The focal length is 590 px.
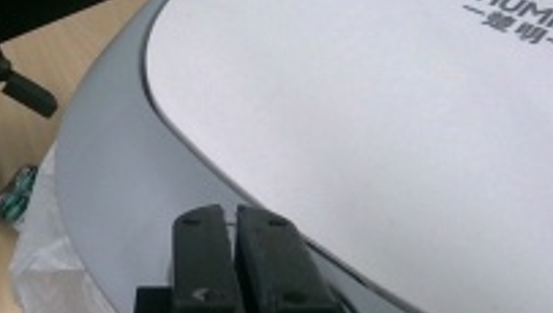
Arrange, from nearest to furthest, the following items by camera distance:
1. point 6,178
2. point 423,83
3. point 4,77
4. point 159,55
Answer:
1. point 423,83
2. point 159,55
3. point 4,77
4. point 6,178

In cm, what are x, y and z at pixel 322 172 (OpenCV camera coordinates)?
(0.8, 0.3, 11.2)

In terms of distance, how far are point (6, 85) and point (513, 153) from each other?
383 mm

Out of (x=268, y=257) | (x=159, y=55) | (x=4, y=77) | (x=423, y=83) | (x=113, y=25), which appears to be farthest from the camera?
(x=113, y=25)

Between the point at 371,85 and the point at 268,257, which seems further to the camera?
the point at 371,85

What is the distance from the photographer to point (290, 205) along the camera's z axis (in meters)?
0.106

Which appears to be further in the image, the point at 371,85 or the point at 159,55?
the point at 159,55

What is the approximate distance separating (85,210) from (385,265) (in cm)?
7.1

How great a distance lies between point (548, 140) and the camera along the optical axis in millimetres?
111

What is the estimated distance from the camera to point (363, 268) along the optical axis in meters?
0.097

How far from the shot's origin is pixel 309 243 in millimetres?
99

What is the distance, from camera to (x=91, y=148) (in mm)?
142

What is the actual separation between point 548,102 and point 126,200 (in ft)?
0.275

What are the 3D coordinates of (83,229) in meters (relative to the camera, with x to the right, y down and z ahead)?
(-0.044, 0.017, 0.130)

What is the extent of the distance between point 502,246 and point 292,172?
3.6 cm

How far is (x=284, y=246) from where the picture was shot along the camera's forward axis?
8.7 centimetres

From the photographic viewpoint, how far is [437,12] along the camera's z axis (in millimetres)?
155

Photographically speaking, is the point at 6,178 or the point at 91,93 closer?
the point at 91,93

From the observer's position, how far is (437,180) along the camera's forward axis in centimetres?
10.7

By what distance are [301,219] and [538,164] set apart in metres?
0.040

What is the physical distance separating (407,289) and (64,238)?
0.078 metres

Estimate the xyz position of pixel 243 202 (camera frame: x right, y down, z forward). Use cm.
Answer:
(-0.6, 0.8, 10.6)

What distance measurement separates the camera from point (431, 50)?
0.139m
